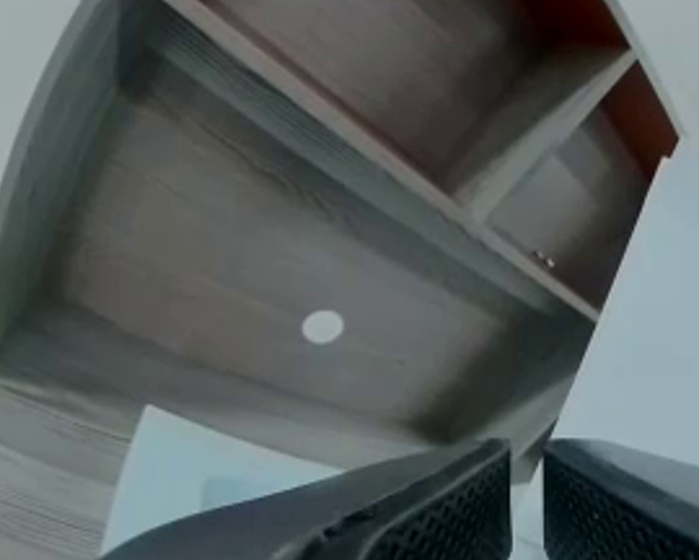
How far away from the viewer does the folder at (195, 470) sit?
Approximately 32.4cm.

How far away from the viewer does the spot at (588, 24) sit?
Approximately 25.4cm.

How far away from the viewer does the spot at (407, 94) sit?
Approximately 36.6cm.

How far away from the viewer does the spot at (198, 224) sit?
Approximately 41.4cm.

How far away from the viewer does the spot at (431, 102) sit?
Approximately 37.2cm.

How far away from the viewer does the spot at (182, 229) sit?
Approximately 41.4cm.

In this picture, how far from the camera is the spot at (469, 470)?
Approximately 8.7cm.

